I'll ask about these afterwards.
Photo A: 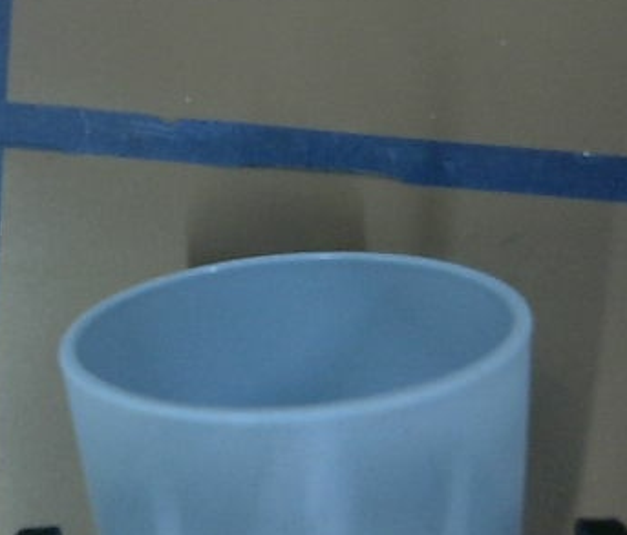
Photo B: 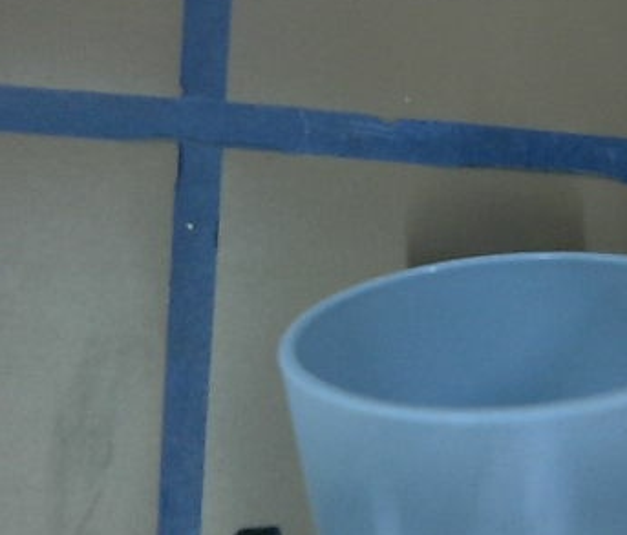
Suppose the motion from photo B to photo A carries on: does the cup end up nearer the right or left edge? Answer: left
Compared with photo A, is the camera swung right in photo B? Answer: no
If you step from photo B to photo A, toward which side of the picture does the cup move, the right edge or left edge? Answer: left edge
